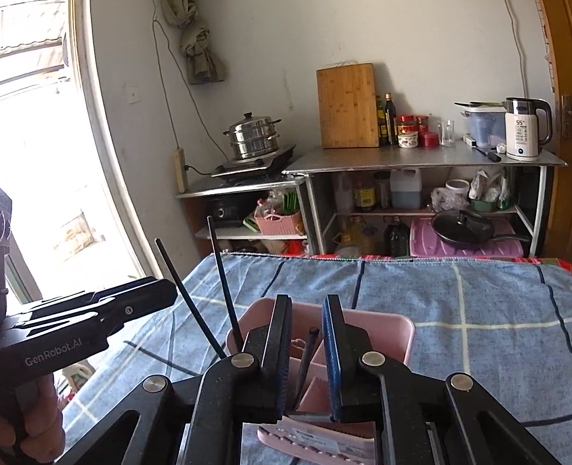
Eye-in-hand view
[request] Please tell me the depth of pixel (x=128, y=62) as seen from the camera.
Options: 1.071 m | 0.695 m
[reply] 1.071 m
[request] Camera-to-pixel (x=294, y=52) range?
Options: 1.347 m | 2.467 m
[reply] 1.347 m
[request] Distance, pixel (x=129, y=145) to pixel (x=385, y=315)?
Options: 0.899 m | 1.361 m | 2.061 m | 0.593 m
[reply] 1.361 m
